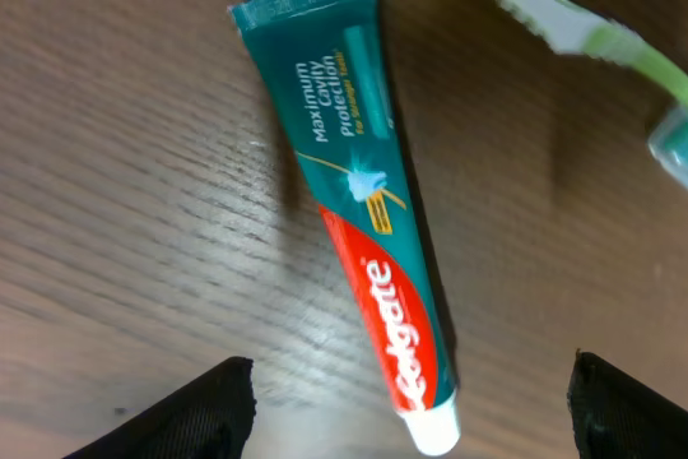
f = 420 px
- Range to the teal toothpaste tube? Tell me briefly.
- The depth is 0.102 metres.
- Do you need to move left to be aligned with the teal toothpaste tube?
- yes
